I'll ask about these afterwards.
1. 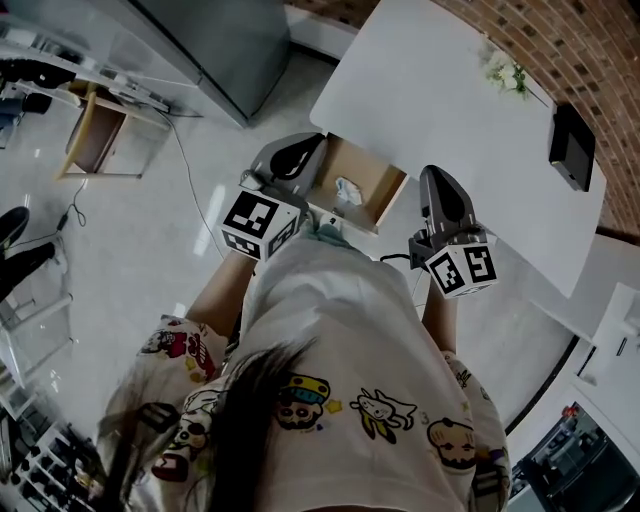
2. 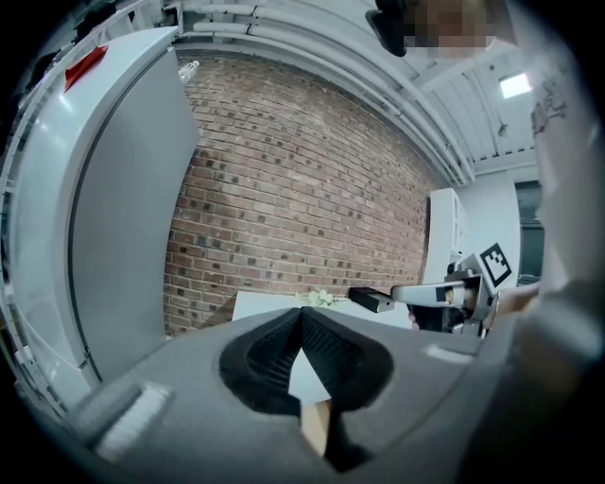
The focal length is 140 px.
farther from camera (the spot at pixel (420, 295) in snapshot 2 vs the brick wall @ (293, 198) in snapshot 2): The brick wall @ (293, 198) in snapshot 2
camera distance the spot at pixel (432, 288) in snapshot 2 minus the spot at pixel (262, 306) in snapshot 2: -18 in
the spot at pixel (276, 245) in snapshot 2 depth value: 31 in
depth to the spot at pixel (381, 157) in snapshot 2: 42 in
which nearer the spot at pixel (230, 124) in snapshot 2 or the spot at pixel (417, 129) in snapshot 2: The spot at pixel (230, 124) in snapshot 2
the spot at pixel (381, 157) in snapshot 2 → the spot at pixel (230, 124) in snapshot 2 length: 47 in
